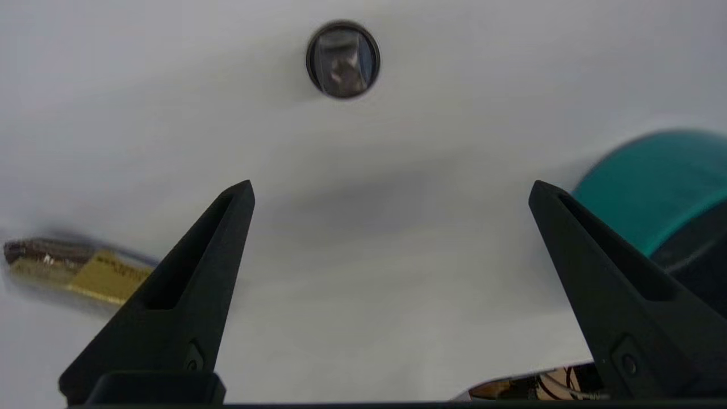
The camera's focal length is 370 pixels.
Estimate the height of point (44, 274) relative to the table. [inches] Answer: 1.2 in
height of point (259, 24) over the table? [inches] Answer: 0.0 in
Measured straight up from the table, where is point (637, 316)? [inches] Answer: 5.3 in
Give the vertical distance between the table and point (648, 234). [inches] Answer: 2.3 in
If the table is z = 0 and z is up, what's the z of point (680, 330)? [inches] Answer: 5.5 in
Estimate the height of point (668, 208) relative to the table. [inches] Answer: 2.2 in
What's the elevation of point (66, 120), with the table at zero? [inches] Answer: 0.0 in
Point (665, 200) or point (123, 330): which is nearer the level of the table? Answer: Point (665, 200)
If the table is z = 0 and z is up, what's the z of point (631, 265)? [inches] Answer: 4.7 in
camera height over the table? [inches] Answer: 7.4 in
